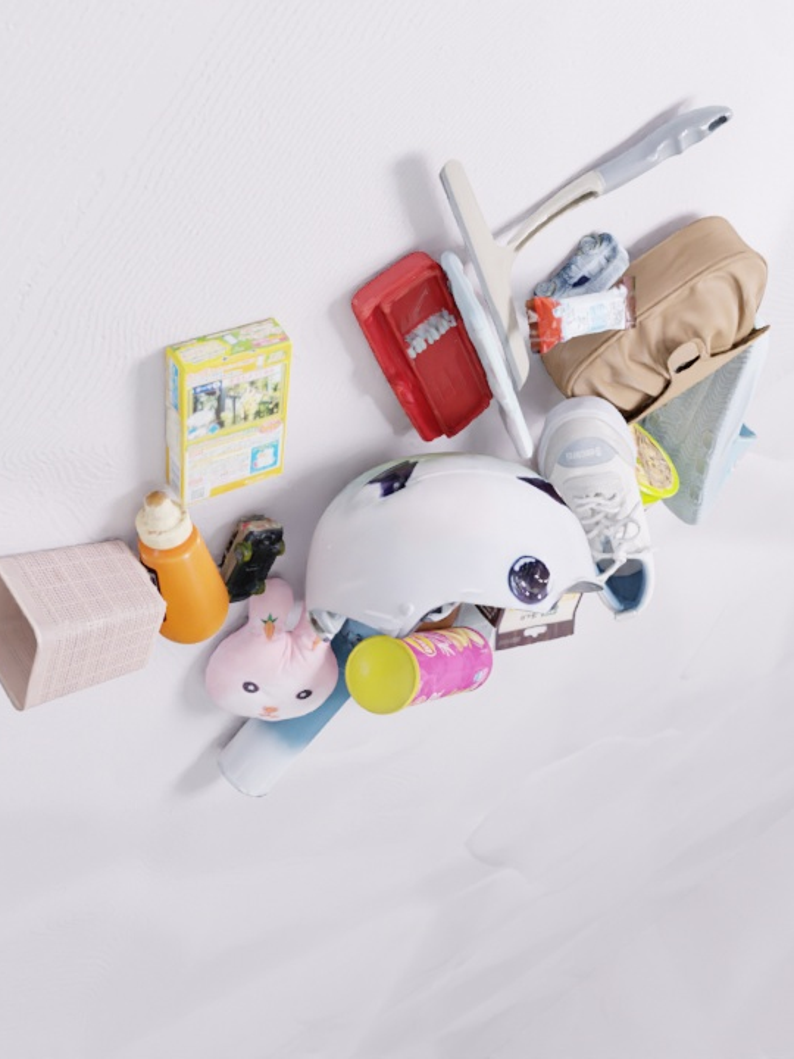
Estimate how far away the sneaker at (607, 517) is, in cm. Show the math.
Opposite edges: (585, 396), (617, 614)
Actual size parallel to the image plane ≈ 19.8 cm
Size in the image = √((617 - 585)² + (614 - 396)²) = 220 px
Focal length ≈ 1350 px
Depth = focal length × actual size / size in the image = 1350 × 19.8 / 220 = 121.5 cm
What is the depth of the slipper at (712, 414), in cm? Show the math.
Opposite edges: (768, 342), (663, 503)
Actual size parallel to the image plane ≈ 19.0 cm
Size in the image = √((768 - 663)² + (503 - 342)²) = 192 px
Depth = focal length × actual size / size in the image = 1350 × 19.0 / 192 = 133.6 cm
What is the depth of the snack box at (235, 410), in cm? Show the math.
Opposite edges: (227, 329), (227, 491)
Actual size parallel to the image plane ≈ 12.0 cm
Size in the image = 491 - 329 = 162 px
Depth = focal length × actual size / size in the image = 1350 × 12.0 / 162 = 100.0 cm
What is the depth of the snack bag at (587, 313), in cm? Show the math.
Opposite edges: (529, 327), (635, 306)
Actual size parallel to the image plane ≈ 8.5 cm
Size in the image = √((635 - 529)² + (327 - 306)²) = 108 px
Depth = focal length × actual size / size in the image = 1350 × 8.5 / 108 = 106.2 cm
